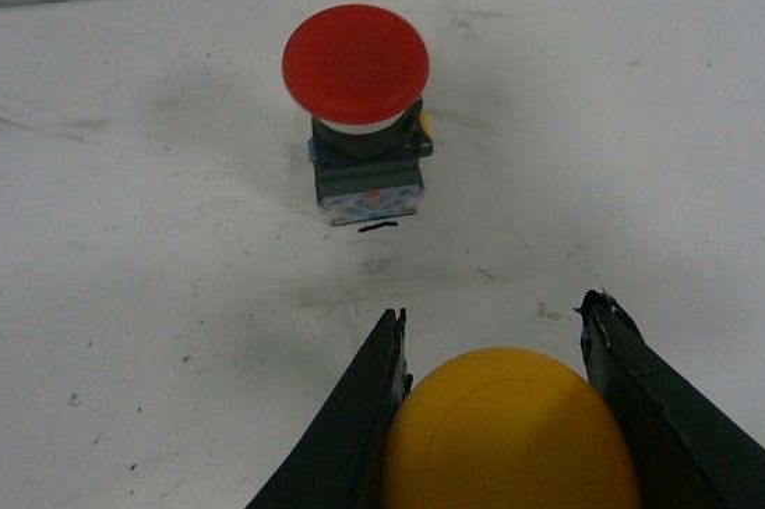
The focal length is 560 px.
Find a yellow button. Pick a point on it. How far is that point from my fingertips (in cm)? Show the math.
Where the fingertips would meet: at (469, 318), depth ≈ 10.0 cm
Yellow button: at (513, 445), depth ≈ 7.2 cm
Forward = object depth − fingertip depth = 7.2 − 10.0 = -2.8 cm
Right of the fingertips ≈ 0.4 cm
Down from the fingertips ≈ 1.1 cm
Distance = √(forward² + right² + down²) = √((-2.8)² + 0.4² + 1.1²) = 3.0 cm
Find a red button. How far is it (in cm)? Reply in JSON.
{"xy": [356, 64], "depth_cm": 14.5}
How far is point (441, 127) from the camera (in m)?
0.225
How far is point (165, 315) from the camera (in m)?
0.186
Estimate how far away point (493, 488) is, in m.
0.070
